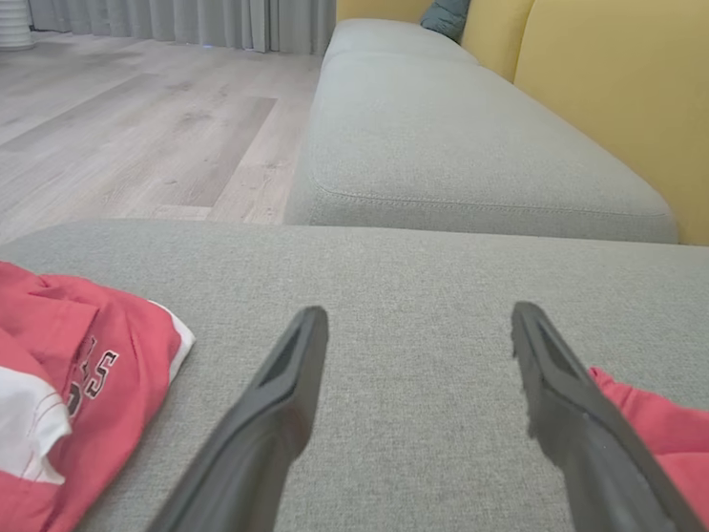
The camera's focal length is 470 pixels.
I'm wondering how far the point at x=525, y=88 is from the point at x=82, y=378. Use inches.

57.4 in.

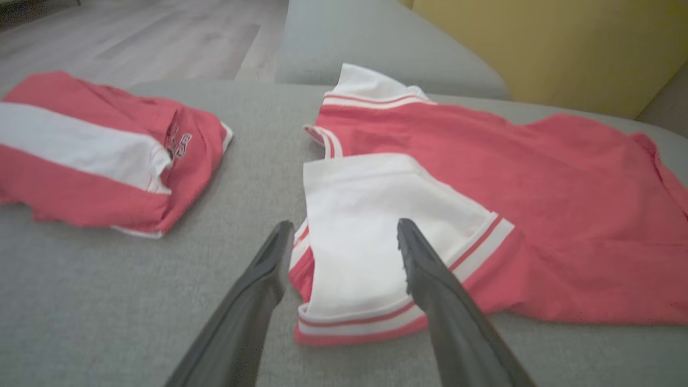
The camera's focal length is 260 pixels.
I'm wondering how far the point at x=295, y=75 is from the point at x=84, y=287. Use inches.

20.3 in.

